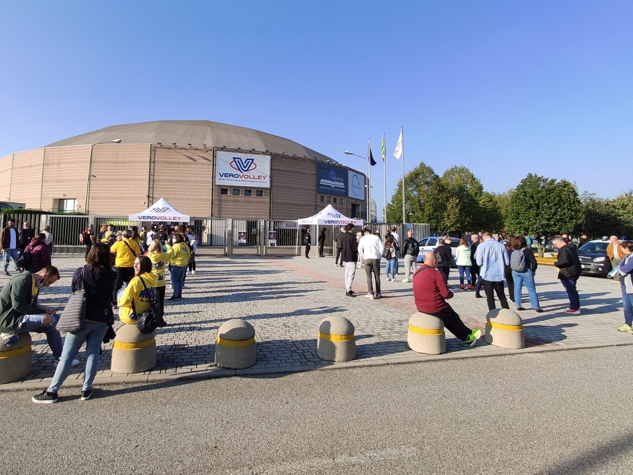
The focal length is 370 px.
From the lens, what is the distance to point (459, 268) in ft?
40.6

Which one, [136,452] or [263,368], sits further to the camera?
[263,368]

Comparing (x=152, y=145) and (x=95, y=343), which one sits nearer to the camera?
(x=95, y=343)

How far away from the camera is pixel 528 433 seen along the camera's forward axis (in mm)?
3451

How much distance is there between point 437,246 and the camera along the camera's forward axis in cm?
1141

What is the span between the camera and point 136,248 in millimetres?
7583

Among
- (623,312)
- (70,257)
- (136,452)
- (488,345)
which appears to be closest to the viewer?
(136,452)

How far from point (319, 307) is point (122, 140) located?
41.8 meters

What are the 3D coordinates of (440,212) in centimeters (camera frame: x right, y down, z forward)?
(1322, -271, 4251)

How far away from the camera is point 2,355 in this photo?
377 cm

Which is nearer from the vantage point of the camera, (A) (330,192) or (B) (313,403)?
(B) (313,403)

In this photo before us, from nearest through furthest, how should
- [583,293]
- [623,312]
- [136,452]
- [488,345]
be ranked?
[136,452]
[488,345]
[623,312]
[583,293]

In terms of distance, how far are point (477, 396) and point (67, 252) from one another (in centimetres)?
2293

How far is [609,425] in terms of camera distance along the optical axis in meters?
3.71

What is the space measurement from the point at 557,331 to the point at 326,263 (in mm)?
13457

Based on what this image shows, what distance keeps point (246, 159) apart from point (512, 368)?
38843 millimetres

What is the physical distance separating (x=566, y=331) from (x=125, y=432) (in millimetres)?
7450

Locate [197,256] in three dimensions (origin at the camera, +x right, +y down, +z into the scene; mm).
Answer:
(-7488, 1186, 22644)

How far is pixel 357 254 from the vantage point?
33.6ft

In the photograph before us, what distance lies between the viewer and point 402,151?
31180 millimetres

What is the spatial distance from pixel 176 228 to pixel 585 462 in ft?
31.0

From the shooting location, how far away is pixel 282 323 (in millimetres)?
7100

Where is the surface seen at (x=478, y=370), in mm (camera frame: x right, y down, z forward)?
(2049, 1708, 5105)
